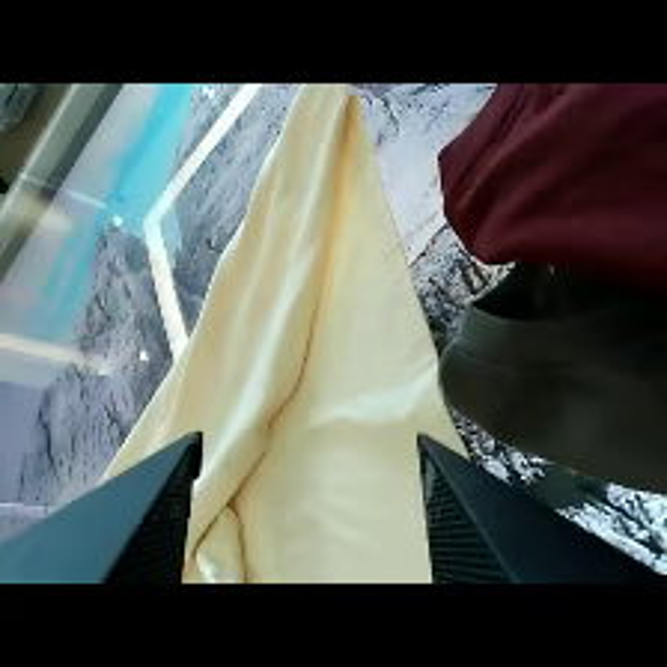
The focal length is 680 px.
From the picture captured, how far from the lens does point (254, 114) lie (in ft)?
2.14

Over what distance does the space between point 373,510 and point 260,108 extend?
0.42 metres

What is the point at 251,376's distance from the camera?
0.51 metres

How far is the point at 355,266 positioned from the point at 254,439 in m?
0.14

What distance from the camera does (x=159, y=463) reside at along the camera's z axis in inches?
5.72

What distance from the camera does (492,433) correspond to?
12.95 inches

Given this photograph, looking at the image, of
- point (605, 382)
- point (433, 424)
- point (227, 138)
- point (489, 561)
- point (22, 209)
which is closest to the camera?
point (489, 561)

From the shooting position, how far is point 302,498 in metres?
0.45

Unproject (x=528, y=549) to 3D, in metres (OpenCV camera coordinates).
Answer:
(0.037, 0.028, 0.107)

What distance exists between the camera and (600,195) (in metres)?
0.26

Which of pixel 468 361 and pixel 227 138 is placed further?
pixel 227 138

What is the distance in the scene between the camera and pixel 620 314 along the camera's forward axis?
0.27 meters

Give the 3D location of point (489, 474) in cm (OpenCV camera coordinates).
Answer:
(4.1, 2.2, 13.9)

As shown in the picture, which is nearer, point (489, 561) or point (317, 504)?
point (489, 561)

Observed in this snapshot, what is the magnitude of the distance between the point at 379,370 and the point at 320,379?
0.05 m

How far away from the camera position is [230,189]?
64.7 cm

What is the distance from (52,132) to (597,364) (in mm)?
969

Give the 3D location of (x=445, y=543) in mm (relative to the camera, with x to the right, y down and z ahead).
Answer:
(33, 37, 144)

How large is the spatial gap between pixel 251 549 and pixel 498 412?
0.22 metres

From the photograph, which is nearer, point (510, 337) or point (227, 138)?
point (510, 337)

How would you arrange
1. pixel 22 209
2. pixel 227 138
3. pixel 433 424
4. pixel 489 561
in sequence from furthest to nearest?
pixel 22 209, pixel 227 138, pixel 433 424, pixel 489 561

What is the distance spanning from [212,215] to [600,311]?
449 millimetres

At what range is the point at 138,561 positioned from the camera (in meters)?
0.12
